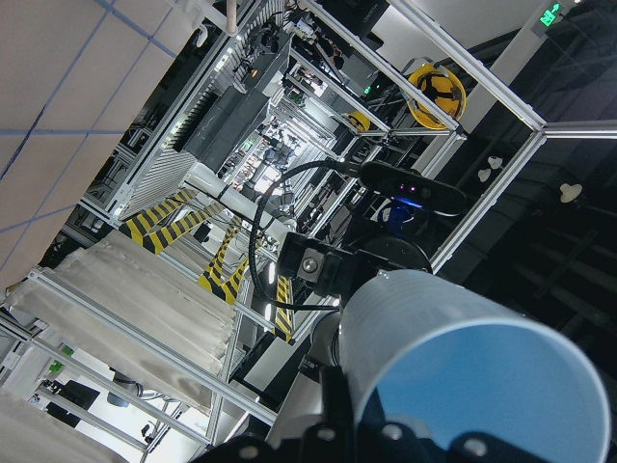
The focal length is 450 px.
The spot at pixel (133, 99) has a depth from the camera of 109.1 cm.
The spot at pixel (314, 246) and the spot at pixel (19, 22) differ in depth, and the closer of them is the spot at pixel (314, 246).
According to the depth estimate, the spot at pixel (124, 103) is 105.1 cm from the camera.
